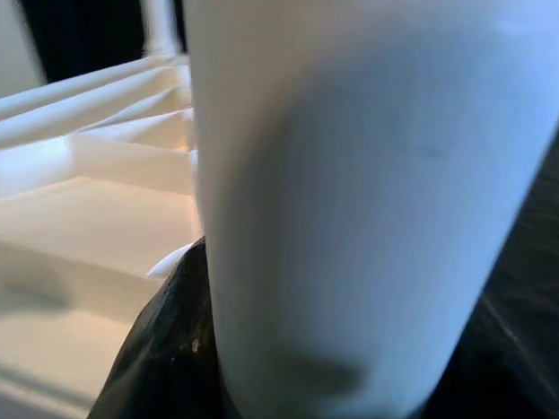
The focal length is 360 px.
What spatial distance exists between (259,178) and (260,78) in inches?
0.56

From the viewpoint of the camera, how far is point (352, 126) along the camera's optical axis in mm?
49

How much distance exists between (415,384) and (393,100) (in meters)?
0.043

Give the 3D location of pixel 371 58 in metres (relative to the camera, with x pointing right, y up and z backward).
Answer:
(0.012, 0.019, -0.046)

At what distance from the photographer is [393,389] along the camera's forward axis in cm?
5.6

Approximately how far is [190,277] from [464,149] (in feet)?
0.163

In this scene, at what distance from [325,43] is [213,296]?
4.3 cm

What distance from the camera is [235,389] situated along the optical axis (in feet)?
0.200

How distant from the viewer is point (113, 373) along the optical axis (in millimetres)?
59

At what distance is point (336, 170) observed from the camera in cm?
5.2

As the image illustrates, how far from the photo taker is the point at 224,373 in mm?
62

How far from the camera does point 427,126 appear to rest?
4.9cm

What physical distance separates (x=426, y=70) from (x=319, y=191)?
0.021 metres

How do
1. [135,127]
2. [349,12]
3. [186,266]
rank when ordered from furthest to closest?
[135,127] > [186,266] > [349,12]

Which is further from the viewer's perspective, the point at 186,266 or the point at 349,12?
the point at 186,266

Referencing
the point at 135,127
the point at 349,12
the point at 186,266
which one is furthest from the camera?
the point at 135,127

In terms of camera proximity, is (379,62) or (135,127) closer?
(379,62)

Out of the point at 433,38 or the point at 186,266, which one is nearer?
the point at 433,38

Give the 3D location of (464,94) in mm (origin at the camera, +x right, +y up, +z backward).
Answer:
(24, 15, -47)

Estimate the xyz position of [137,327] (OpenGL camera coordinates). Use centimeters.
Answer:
(-2.4, -2.0, -6.2)

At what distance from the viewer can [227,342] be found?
6.0 cm

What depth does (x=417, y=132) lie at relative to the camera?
4.9cm
